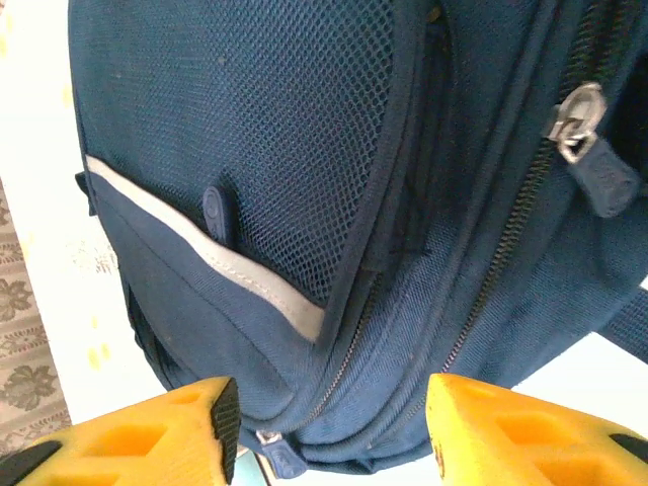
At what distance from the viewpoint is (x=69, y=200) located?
1.462 feet

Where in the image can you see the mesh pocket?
[284,132]

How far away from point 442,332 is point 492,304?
0.017m

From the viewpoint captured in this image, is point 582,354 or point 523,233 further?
point 582,354

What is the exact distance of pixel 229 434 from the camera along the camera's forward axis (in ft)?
0.277

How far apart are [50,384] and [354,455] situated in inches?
25.90

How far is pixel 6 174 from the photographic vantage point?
559 mm

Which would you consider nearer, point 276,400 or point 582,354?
point 276,400

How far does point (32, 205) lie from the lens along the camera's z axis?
0.518 m

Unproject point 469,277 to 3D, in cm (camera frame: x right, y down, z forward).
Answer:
(4.0, 1.0, 11.1)

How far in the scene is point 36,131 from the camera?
1.541 ft

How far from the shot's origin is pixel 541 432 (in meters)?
0.071

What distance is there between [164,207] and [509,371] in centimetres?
13.6

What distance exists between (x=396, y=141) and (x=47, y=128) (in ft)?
1.658

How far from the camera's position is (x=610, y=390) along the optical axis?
6.26 inches

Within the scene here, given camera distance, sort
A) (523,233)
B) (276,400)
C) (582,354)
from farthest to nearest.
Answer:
(582,354) → (276,400) → (523,233)

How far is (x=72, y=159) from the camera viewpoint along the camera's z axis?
42.2 cm

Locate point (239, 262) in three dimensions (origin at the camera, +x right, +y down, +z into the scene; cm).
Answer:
(-2.8, 0.6, 12.5)
